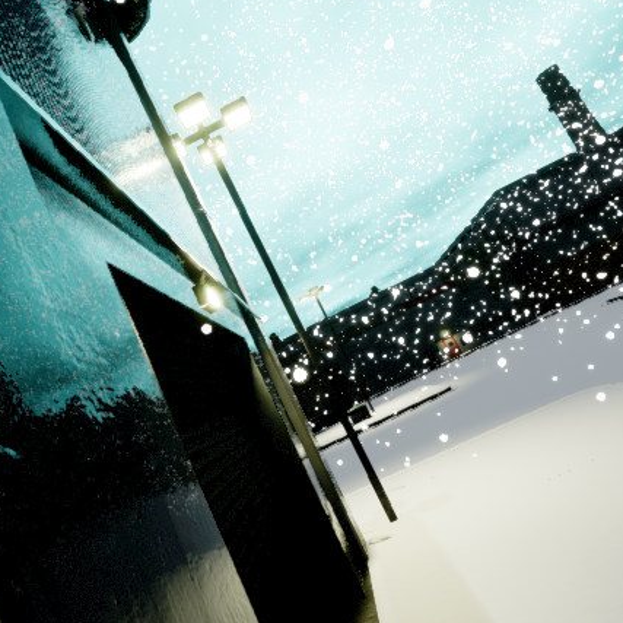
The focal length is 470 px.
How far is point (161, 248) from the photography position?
4.32 metres

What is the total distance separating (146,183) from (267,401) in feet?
12.8

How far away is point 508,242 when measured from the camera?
6494cm

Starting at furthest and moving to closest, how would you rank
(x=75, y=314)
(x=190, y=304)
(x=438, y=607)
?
(x=438, y=607), (x=190, y=304), (x=75, y=314)

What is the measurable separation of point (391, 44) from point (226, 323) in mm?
4199

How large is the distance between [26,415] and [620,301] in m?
42.0

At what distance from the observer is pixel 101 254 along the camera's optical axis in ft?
9.70

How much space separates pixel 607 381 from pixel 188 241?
13.4 metres

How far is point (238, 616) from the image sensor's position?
2.36 meters

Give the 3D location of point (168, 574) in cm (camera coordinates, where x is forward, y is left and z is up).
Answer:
(147, 48, -88)

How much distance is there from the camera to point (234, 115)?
11.2 m

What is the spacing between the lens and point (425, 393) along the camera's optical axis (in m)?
32.2

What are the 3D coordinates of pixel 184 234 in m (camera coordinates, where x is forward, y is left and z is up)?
(6.88, 1.92, 1.15)

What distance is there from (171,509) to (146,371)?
89 cm

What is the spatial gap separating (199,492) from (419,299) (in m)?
57.5

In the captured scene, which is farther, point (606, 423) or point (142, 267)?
point (606, 423)

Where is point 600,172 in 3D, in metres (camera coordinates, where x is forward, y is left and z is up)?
(59.91, -33.40, 16.03)

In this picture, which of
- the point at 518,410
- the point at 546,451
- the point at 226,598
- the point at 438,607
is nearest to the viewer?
the point at 226,598

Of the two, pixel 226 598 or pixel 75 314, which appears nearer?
pixel 75 314

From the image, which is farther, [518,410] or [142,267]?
[518,410]

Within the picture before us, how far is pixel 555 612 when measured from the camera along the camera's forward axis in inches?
193

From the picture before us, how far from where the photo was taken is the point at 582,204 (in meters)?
59.9

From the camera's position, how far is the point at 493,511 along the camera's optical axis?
8.04 meters
